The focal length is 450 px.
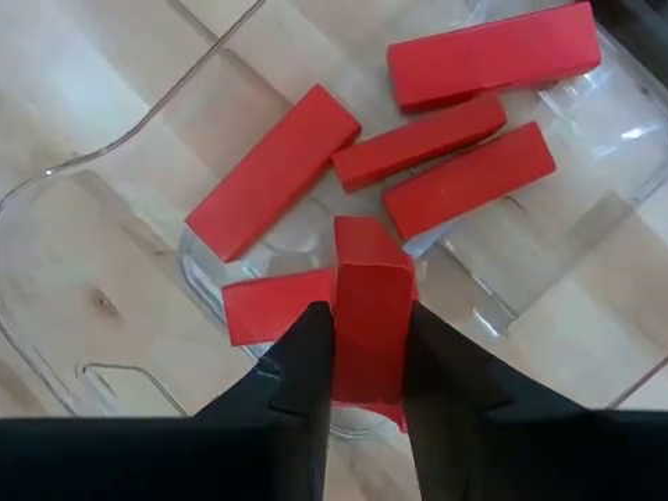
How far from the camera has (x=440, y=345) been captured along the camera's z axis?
8.1 cm

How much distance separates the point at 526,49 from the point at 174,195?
0.594 feet

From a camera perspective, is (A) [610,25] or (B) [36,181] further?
(B) [36,181]

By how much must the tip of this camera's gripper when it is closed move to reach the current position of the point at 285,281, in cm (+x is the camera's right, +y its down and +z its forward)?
(-3.1, -0.3, 10.0)

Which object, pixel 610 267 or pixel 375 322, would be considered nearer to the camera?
pixel 375 322

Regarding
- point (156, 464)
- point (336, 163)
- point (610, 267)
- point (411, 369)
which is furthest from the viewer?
point (610, 267)

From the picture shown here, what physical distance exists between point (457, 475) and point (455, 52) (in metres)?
0.185

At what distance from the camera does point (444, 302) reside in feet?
0.735

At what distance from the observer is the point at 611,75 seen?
0.216m

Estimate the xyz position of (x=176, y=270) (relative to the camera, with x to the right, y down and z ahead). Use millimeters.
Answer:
(-81, 10, 232)

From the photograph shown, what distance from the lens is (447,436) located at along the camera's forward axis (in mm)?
73

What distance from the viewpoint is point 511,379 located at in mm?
69

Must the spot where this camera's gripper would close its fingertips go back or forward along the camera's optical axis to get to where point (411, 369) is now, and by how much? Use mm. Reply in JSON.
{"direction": "back", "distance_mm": 21}

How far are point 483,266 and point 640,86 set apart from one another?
11.4cm

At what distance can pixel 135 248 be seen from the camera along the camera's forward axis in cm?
23.2

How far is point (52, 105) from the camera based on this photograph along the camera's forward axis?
23.3cm

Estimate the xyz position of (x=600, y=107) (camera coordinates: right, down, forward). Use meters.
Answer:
(0.128, -0.069, 0.217)

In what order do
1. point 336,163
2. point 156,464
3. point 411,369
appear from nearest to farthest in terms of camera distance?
point 156,464
point 411,369
point 336,163

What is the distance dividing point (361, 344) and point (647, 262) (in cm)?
19.4

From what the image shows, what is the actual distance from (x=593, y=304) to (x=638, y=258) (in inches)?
1.20

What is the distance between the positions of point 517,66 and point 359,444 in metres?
0.195

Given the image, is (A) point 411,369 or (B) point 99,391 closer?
(A) point 411,369

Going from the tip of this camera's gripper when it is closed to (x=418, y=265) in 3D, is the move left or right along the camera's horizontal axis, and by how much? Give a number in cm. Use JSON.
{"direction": "right", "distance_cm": 3.3}

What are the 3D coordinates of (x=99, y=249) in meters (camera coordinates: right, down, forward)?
(-0.123, 0.000, 0.234)

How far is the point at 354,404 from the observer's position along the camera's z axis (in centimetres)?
9.3

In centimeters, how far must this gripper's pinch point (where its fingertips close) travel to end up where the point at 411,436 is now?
2.8

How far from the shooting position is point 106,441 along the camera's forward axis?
0.034 metres
